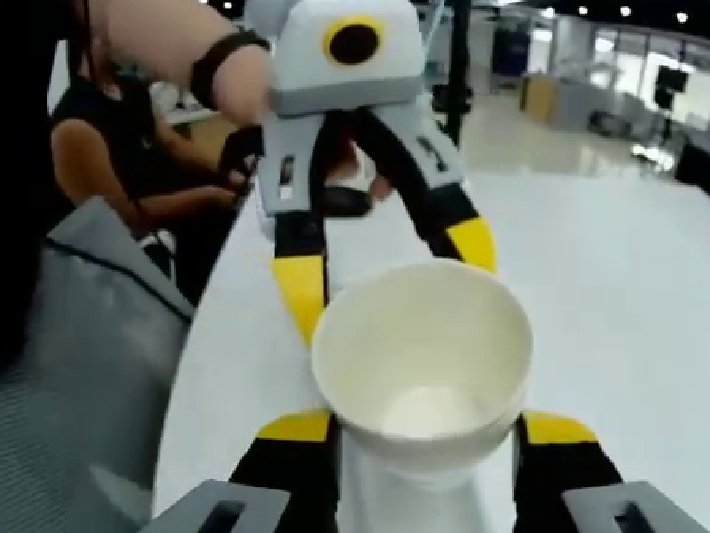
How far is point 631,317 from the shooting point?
272mm

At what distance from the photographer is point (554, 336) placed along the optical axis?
272 mm

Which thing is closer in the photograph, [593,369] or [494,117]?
[593,369]

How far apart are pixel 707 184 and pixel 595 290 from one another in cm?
403.6

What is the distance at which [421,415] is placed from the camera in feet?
0.39

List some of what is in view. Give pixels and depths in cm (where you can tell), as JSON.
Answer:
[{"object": "white paper cup", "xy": [422, 362], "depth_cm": 12.6}, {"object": "person", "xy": [106, 149]}, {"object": "wide white table", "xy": [660, 323], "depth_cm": 25.6}]

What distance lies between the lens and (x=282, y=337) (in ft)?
1.00

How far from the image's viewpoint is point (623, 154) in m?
3.30

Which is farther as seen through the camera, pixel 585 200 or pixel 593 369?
pixel 585 200

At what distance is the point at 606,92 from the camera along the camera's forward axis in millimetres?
3324

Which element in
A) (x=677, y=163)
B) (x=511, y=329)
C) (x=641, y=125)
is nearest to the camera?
(x=511, y=329)

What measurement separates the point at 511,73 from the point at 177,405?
585.0 centimetres

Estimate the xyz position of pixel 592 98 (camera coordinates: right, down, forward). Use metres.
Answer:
(3.249, -2.463, 3.465)

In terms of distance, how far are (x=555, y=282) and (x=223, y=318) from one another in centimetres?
36.7

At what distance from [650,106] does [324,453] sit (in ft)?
18.29

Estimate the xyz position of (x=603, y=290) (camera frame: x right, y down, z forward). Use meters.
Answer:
(0.285, 0.029, 0.312)

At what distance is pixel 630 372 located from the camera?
0.720 feet

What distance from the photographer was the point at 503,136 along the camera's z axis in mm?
3560
